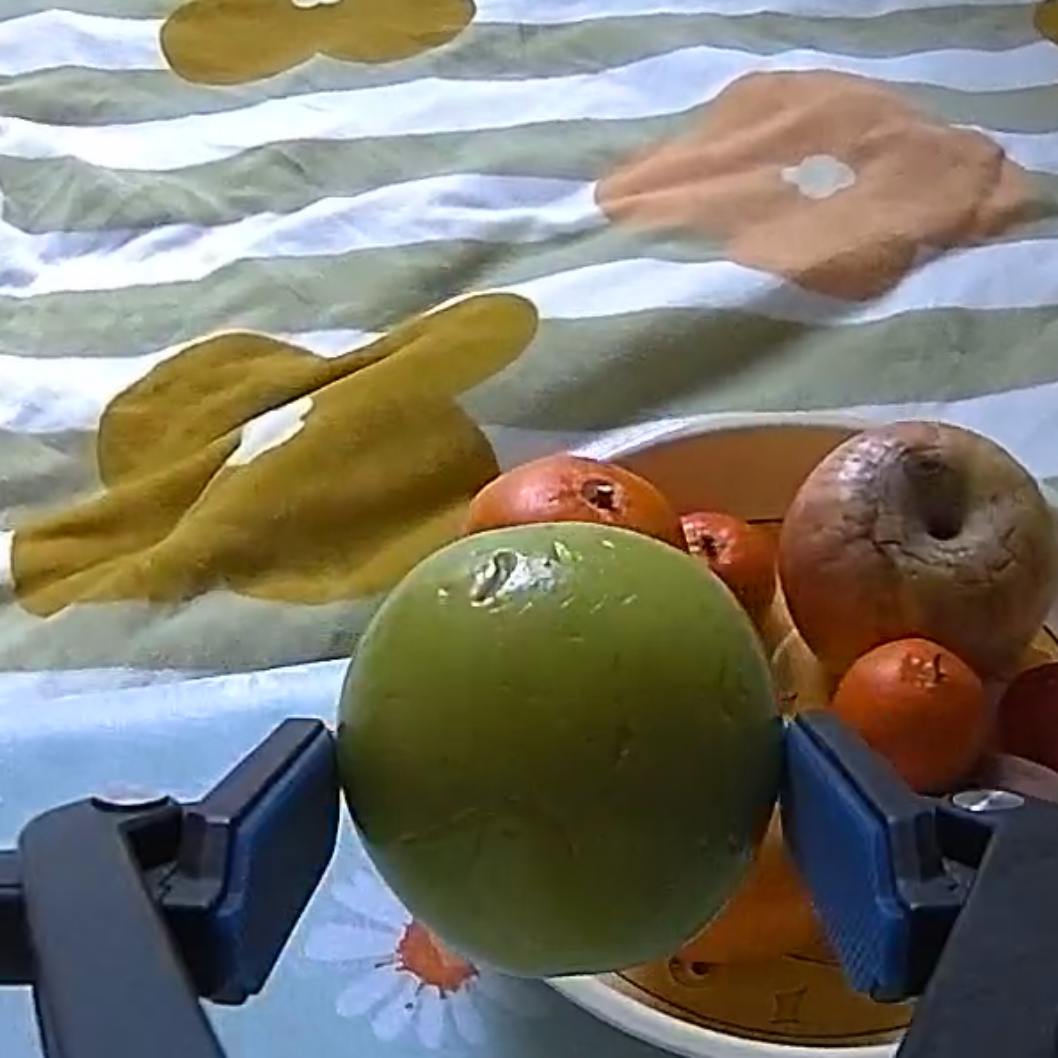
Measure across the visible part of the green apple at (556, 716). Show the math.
Physical span ~ 5.0 cm
Opposite edges: (538, 525), (581, 973)
Apparent span = sqrt((581 - 538)**2 + (973 - 525)**2) = 450 px
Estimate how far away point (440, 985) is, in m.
0.30
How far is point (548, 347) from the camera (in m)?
0.71
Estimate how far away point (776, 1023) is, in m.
0.28
